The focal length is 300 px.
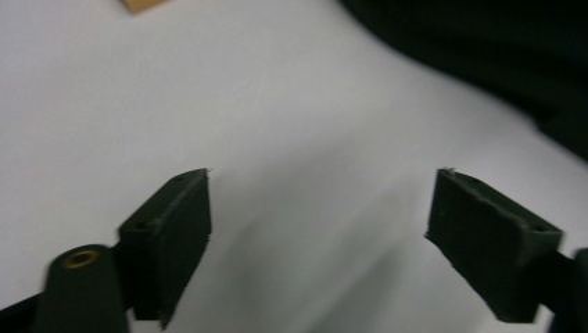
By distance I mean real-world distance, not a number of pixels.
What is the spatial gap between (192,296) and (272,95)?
101 mm

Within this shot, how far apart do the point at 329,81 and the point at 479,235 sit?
112 millimetres

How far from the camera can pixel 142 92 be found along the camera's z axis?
0.155 m

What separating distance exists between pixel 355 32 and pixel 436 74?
0.054 m

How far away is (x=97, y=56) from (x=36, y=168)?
7.1 cm

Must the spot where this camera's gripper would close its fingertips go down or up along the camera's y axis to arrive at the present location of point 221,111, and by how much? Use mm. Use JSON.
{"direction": "up", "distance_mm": 34}

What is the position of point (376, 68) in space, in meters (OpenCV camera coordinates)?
(0.048, -0.055, 0.171)

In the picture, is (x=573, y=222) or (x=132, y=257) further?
(x=573, y=222)

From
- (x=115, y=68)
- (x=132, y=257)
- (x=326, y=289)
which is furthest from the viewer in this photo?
(x=115, y=68)

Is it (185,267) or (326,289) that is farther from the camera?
(326,289)

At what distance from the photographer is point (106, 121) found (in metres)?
0.146

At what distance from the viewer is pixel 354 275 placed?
0.117 m

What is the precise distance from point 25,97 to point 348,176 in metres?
0.165

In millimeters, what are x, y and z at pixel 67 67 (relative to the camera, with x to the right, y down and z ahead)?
(-122, -53, 161)

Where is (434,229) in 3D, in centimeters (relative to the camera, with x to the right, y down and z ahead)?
(4.4, 2.0, 9.4)

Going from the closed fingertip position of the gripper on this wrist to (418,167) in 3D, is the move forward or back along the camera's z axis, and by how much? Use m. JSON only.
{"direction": "forward", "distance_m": 0.029}

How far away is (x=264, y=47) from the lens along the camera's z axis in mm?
174

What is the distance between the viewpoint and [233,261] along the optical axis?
11.8 centimetres

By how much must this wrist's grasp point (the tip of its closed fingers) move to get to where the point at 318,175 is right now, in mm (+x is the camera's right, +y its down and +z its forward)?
(1, -2, 24)

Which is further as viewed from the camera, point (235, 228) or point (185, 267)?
point (235, 228)

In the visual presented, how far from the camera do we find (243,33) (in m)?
0.179

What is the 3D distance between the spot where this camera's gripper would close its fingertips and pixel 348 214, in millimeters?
25

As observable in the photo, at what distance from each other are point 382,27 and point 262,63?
0.080 meters

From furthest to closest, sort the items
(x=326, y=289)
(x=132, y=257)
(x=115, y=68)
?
(x=115, y=68) → (x=326, y=289) → (x=132, y=257)

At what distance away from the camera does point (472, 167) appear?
0.141 meters

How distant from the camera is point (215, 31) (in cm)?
17.9

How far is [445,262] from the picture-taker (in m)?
0.122
